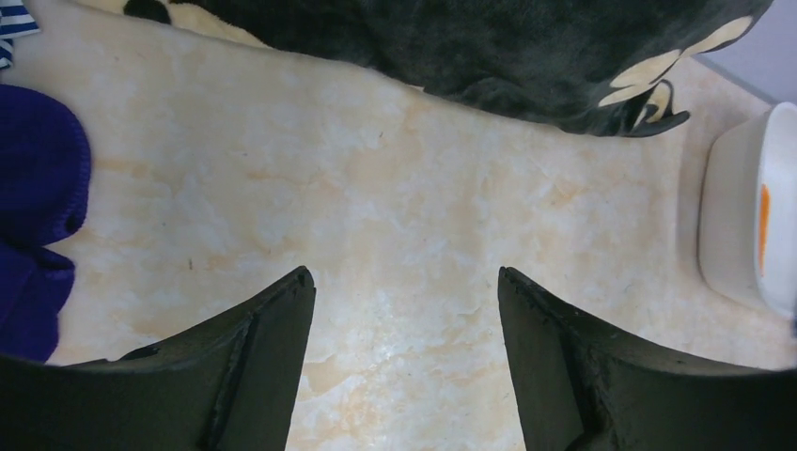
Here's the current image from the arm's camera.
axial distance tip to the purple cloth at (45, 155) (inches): 4.5
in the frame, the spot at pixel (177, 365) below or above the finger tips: below
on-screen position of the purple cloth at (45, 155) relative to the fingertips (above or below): above
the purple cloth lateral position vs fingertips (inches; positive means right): -8.9
